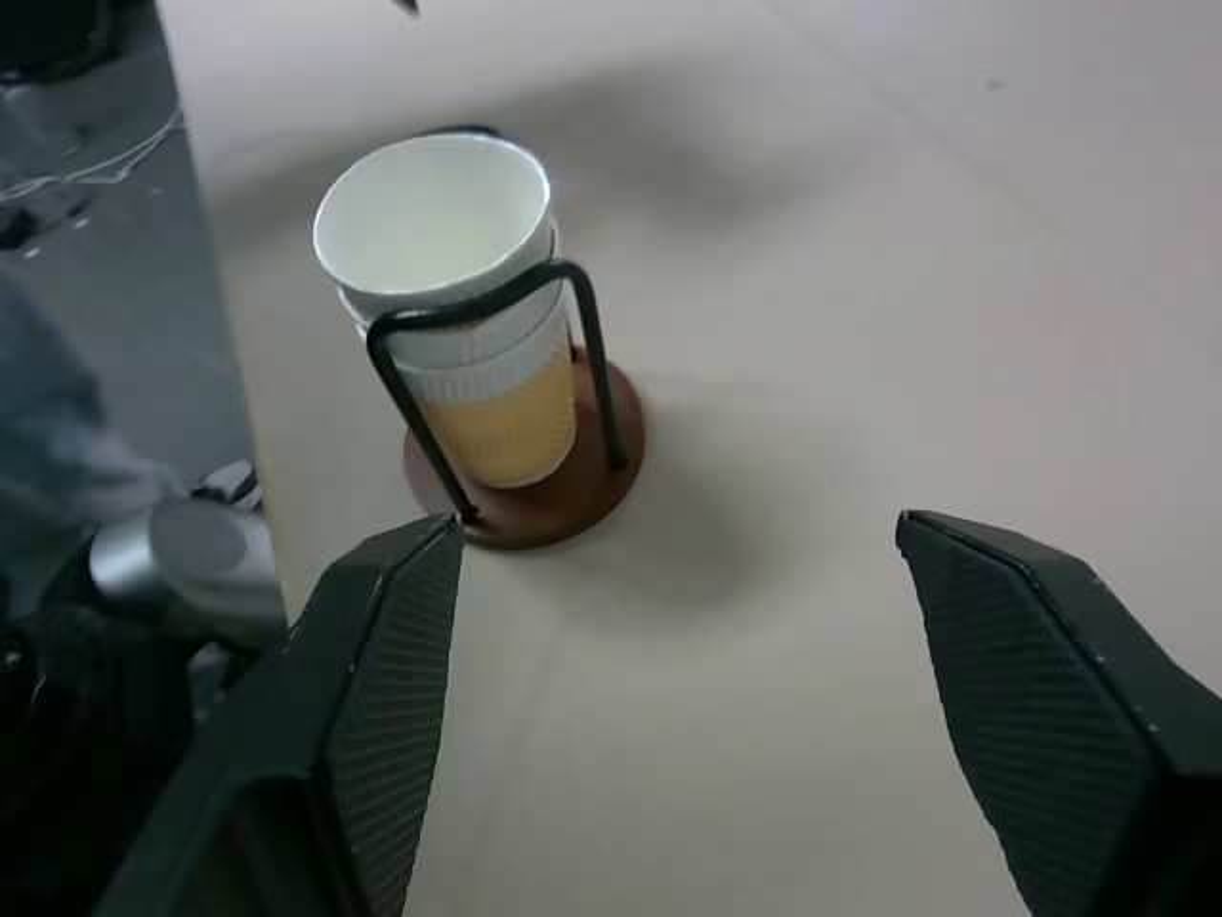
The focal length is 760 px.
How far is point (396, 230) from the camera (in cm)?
21.9
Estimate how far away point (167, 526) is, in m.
0.458
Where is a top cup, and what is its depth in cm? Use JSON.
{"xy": [440, 218], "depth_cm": 22.0}
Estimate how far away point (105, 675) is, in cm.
37.0
